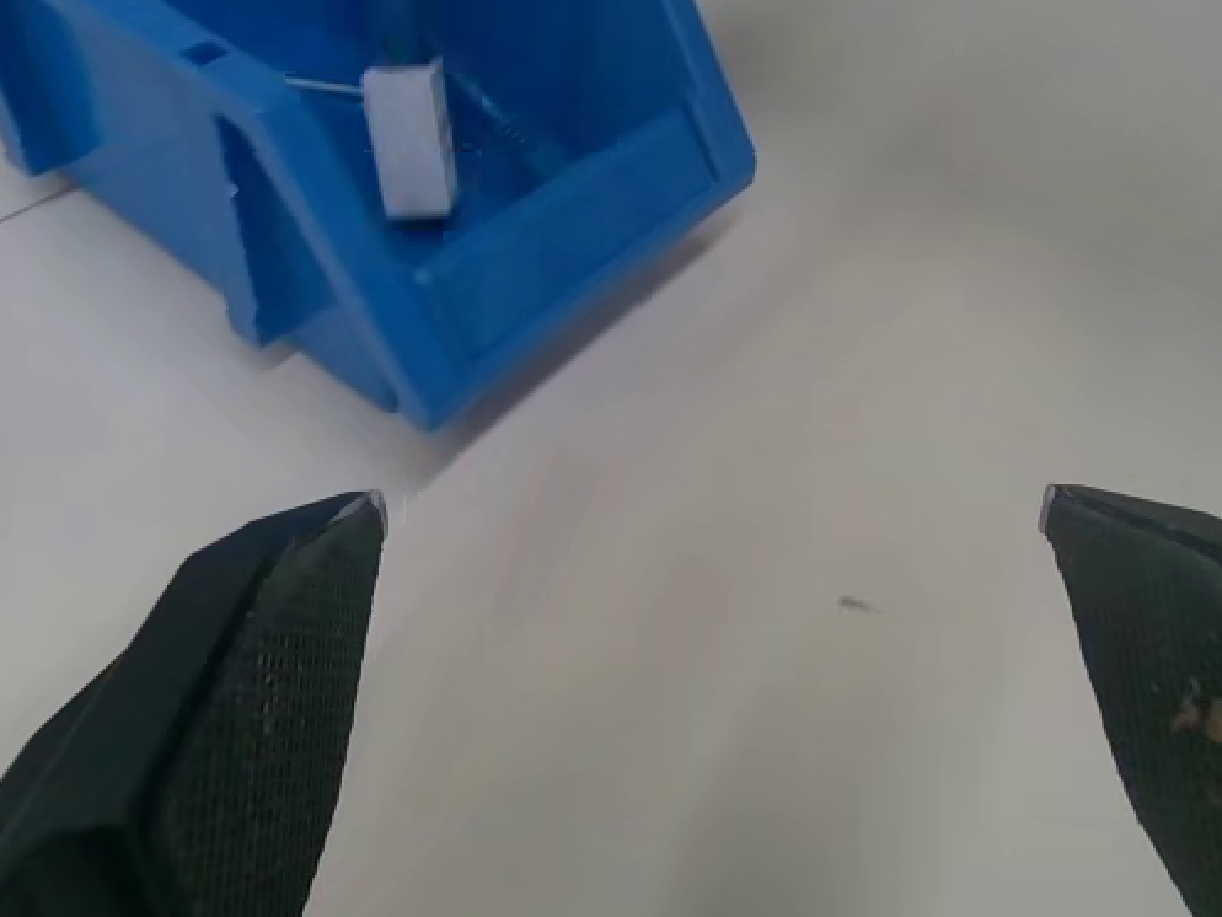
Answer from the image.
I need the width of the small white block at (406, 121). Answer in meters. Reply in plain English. From the image, the width of the small white block at (406, 121) is estimated at 0.019 meters.
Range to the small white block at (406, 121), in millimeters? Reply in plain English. The range from the camera to the small white block at (406, 121) is 245 millimeters.
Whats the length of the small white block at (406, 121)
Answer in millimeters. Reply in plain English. The longest visible dimension of the small white block at (406, 121) is 38 millimeters.
